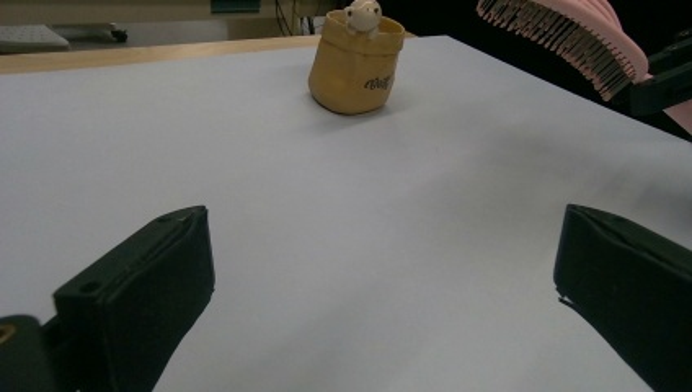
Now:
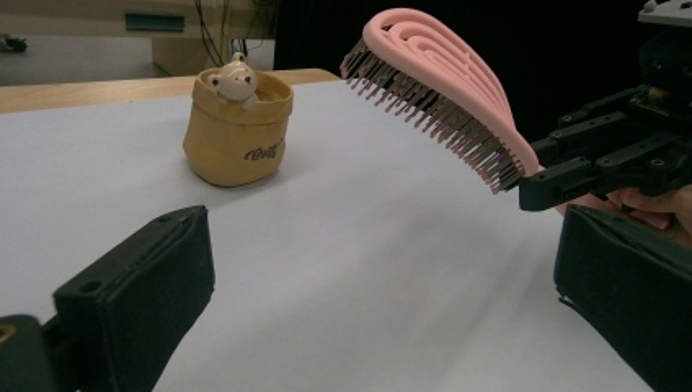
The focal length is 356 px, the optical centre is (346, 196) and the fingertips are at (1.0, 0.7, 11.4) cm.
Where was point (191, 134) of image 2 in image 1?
[318, 69]
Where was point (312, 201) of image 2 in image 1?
[419, 129]
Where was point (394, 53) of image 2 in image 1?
out of view
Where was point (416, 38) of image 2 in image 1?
out of view
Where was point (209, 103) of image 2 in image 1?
[339, 36]
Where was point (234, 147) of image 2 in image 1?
[357, 76]
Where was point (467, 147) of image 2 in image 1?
[583, 59]
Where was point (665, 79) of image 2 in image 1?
out of view
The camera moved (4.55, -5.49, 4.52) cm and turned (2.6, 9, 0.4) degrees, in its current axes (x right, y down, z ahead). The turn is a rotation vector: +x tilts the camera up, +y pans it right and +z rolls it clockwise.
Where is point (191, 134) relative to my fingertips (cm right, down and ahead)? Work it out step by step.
In image 1: (318, 69)
Lens distortion: small
With the camera's turn undone = (318, 69) rotated by (-2.6, -9, -0.4) degrees = (261, 84)
Parallax in x = 261 - 191 = 70 px
Pixels from centre = 261 - 346 = -85 px
Depth = (focal length * move right - pixels from centre * move ahead) / parallax = (356 * 4.55 - (-85) * 4.52) / 70 = (1619.8 - (-384.2)) / 70 = 2004 / 70 = 28.6 cm
Right of the camera = (x - centre x) * depth / focal length = (191 - 346) * 28.6 / 356 = -12.5 cm
Down from the camera = (y - centre y) * depth / focal length = (134 - 196) * 28.6 / 356 = -5.0 cm
From the fingertips = (right, down, depth) - fingertips = (-12.5, -5.0, 28.6) - (1.0, 0.7, 11.4) = (-13.5, -5.7, 17.2) cm
Between the fingers? no
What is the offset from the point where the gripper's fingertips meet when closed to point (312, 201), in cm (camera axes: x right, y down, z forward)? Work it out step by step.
In image 1: (419, 129)
Lens distortion: small
With the camera's turn undone = (419, 129) rotated by (-2.6, -9, -0.4) degrees = (361, 146)
Parallax in y = 146 - 201 = -55 px
Pixels from centre = 146 - 196 = -50 px
Depth = (focal length * move down - pixels from centre * move ahead) / parallax = (356 * (-5.49) - (-50) * 4.52) / (-55) = (-1954.44 - (-226)) / (-55) = -1728.44 / (-55) = 31.4 cm
Right of the camera = (x - centre x) * depth / focal length = (312 - 346) * 31.4 / 356 = -3.0 cm
Down from the camera = (y - centre y) * depth / focal length = (201 - 196) * 31.4 / 356 = 0.4 cm
From the fingertips = (right, down, depth) - fingertips = (-3.0, 0.4, 31.4) - (1.0, 0.7, 11.4) = (-4.0, -0.3, 20.0) cm
Between the fingers? no
